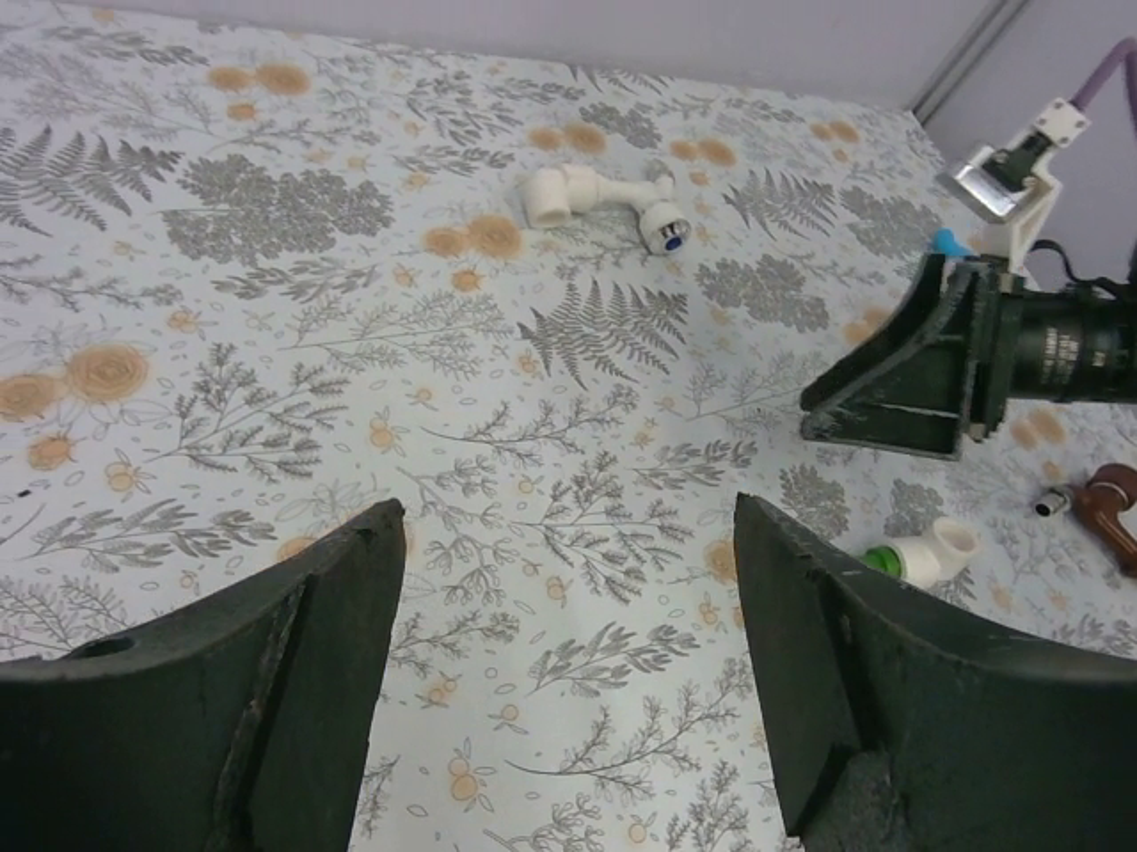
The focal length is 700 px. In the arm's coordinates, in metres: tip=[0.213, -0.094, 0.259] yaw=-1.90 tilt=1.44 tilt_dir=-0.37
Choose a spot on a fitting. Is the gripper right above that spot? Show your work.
Fitting: pixel (562, 190)
Spot straight below the gripper: (423, 724)
Gap right in the image ≈ 0.057 m
Gap up in the image ≈ 0.386 m
Image right, in the arm's axes = (cos(yaw), sin(yaw)) = (cos(-1.90), sin(-1.90)) = (-0.323, -0.946)
Image up, in the arm's axes = (-sin(yaw), cos(yaw)) = (0.946, -0.323)
Move = gap right * image right + gap up * image up = 0.057 * (-0.323, -0.946) + 0.386 * (0.946, -0.323) = (0.347, -0.179) m
New position = tip + move = (0.213, -0.094) + (0.347, -0.179) = (0.560, -0.273) m
Distance to move = sqrt(0.347^2 + (-0.179)^2) = 0.390 m
Lined up (within 0.02 m)? 0.390 >= 0.02, so no
